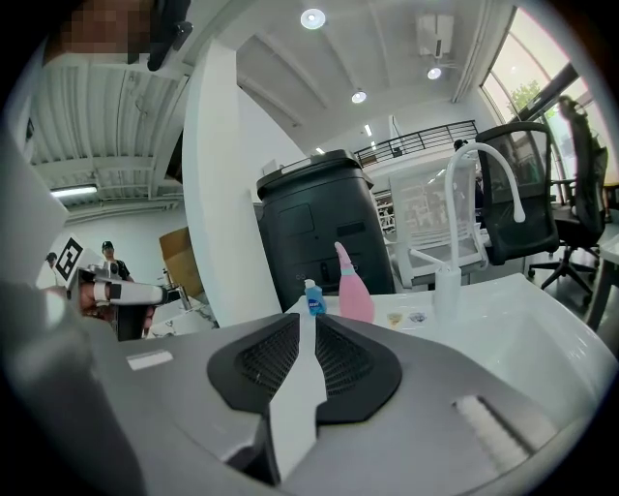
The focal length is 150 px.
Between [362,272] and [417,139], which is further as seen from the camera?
[417,139]

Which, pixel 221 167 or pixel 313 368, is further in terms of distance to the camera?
pixel 221 167

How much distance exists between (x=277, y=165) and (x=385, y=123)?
530.0cm

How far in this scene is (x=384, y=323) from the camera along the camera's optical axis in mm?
303

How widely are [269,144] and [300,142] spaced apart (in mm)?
3975

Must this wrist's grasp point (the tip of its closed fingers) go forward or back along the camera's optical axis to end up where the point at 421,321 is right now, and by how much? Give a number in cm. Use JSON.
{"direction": "forward", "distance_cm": 15.2}

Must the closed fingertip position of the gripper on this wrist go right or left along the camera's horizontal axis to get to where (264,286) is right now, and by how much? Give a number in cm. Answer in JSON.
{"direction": "left", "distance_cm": 19.5}

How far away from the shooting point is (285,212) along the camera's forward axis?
0.641 metres

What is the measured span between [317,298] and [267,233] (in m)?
0.486

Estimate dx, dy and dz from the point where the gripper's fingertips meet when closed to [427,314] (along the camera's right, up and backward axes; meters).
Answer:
(0.279, -0.112, -0.156)

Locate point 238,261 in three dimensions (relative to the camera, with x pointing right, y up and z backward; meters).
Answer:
(-0.278, -0.070, -0.529)

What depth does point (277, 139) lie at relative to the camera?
240.8 cm

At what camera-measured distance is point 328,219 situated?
1.938 feet

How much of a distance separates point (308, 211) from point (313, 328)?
17.40 inches

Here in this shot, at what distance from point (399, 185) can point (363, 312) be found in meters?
0.521

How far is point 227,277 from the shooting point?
0.478 m

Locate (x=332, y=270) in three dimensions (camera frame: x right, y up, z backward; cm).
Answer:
(9.3, -11.8, -60.5)

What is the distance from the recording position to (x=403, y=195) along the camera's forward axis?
544 millimetres

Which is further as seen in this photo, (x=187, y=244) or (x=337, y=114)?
(x=337, y=114)

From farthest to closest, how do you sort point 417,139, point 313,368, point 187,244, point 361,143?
point 361,143 → point 417,139 → point 187,244 → point 313,368

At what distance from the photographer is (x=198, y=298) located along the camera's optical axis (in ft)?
4.007

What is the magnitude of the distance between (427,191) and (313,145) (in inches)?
242.92

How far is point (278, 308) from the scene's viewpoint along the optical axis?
65.3 cm

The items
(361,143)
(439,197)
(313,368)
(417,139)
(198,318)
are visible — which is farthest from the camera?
(361,143)

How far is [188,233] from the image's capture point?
1.198 meters

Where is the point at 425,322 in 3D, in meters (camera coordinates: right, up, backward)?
(0.255, -0.176, -0.250)

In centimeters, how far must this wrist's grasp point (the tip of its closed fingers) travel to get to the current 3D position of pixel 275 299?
60.6
